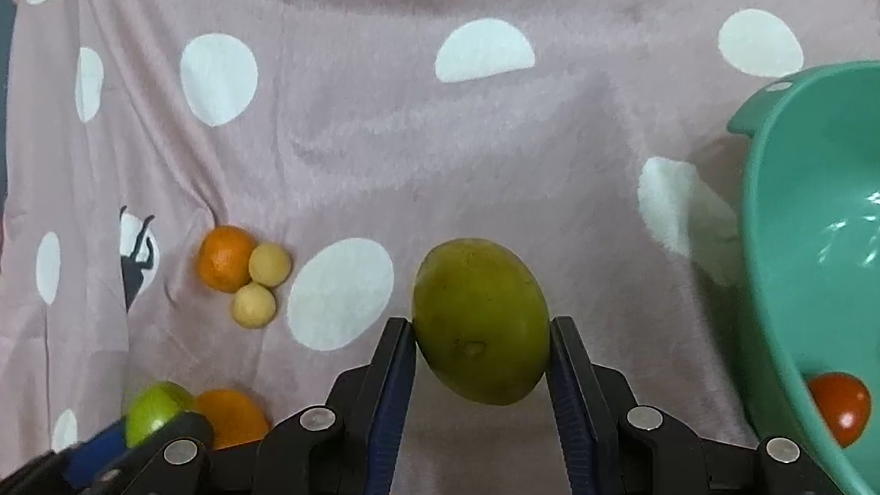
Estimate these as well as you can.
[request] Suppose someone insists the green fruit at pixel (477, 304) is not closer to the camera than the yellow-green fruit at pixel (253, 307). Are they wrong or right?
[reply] wrong
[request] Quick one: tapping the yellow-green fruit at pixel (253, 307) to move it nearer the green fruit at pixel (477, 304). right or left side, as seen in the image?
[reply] left
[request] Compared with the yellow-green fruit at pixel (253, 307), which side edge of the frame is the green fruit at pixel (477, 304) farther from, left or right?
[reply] left
